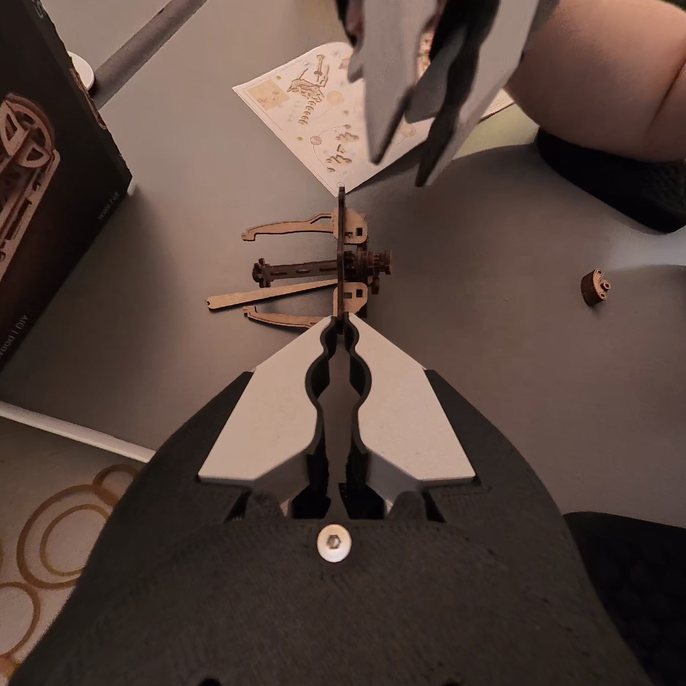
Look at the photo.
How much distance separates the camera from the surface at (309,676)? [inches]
approx. 1.5 inches
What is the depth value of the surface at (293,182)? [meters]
approx. 0.231 meters
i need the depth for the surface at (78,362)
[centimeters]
approx. 15.8 centimeters
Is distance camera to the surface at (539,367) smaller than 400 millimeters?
yep
